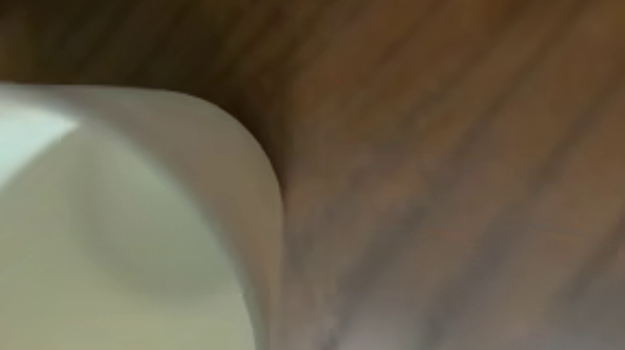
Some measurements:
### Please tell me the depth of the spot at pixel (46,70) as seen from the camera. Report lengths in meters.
0.171

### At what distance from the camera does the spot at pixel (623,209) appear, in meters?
0.164

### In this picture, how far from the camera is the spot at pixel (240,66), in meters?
0.166

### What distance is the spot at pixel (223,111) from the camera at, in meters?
0.166

